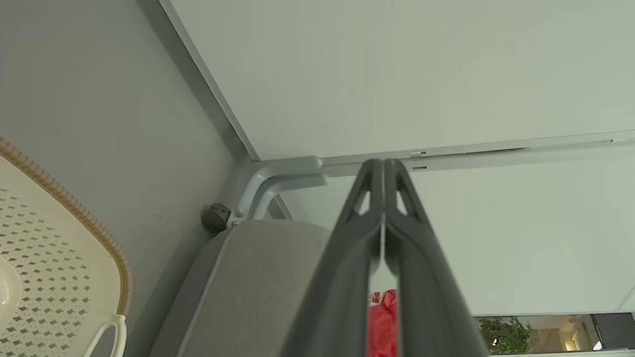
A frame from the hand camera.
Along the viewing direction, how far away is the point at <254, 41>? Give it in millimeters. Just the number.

667

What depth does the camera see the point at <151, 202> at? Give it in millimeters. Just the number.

691

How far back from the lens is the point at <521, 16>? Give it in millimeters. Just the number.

529

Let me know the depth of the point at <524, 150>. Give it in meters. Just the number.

0.744

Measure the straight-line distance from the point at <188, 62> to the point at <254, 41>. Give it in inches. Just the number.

7.3

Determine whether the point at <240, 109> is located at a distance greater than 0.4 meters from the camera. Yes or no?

yes

